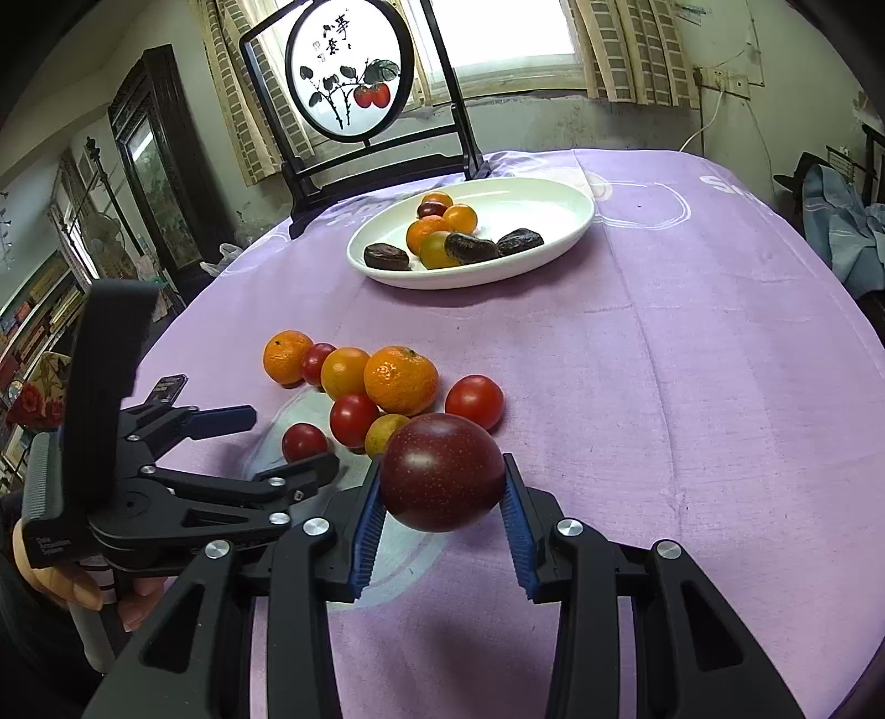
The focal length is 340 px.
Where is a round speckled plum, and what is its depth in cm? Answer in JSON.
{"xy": [443, 471], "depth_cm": 9.6}
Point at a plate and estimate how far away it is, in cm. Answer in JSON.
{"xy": [559, 244], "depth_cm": 23.2}
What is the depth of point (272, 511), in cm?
11.2
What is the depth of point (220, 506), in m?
0.100
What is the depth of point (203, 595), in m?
0.048
